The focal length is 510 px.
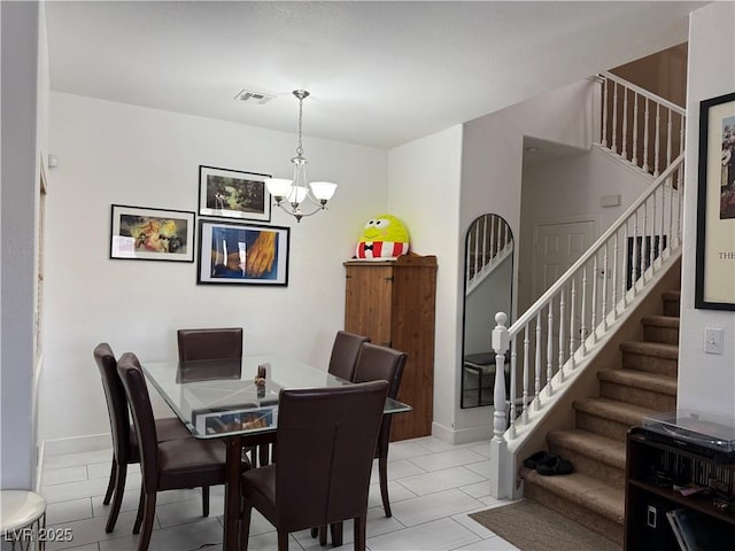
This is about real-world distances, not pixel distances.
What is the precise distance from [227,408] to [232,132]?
2.74m

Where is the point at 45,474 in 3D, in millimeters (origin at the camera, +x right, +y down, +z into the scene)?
(-2173, 1344, 3439)

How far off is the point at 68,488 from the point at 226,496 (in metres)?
1.60

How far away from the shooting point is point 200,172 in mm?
4289

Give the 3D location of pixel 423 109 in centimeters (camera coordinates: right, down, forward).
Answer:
(43, -129, 395)

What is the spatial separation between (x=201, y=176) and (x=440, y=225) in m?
2.10

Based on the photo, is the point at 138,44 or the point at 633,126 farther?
the point at 633,126

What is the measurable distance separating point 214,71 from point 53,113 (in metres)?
1.40

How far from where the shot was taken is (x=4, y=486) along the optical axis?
212 centimetres

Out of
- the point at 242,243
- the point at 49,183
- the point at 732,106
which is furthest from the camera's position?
the point at 242,243

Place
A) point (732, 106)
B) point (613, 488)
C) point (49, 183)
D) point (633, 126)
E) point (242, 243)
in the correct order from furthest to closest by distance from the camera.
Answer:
point (633, 126)
point (242, 243)
point (49, 183)
point (613, 488)
point (732, 106)

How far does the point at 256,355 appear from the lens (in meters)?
4.39

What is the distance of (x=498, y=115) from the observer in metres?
4.62

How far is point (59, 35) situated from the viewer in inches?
111

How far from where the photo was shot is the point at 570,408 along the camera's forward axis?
3449mm

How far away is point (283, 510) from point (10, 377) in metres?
1.26

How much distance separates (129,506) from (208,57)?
2717mm

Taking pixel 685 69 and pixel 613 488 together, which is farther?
pixel 685 69

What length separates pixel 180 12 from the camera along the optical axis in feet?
8.39

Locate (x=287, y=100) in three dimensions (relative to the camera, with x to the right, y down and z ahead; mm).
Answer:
(-596, -1309, 3811)

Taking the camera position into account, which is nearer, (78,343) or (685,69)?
(78,343)

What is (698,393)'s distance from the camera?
2.47 meters

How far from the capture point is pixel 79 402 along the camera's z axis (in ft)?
12.7
